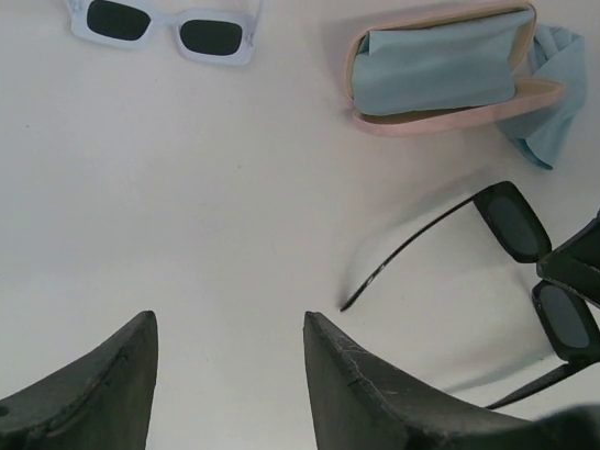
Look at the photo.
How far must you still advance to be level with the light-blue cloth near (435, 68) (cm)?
28.4 cm in the pointing direction.

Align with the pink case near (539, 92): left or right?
The answer is right.

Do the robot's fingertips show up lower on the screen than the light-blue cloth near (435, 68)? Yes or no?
Yes.

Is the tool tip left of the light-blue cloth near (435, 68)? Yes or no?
Yes

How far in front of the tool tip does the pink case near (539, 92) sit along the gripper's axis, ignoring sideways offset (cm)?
Estimated 24.4 cm.

